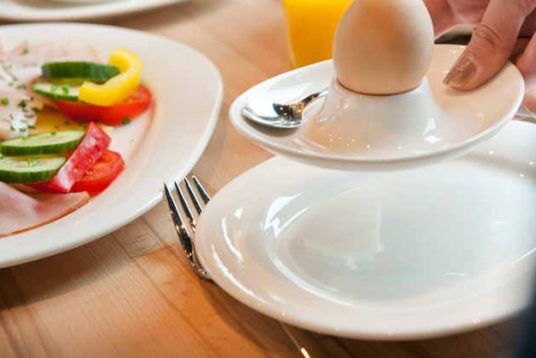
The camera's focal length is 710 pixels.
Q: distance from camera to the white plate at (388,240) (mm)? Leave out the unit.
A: 330
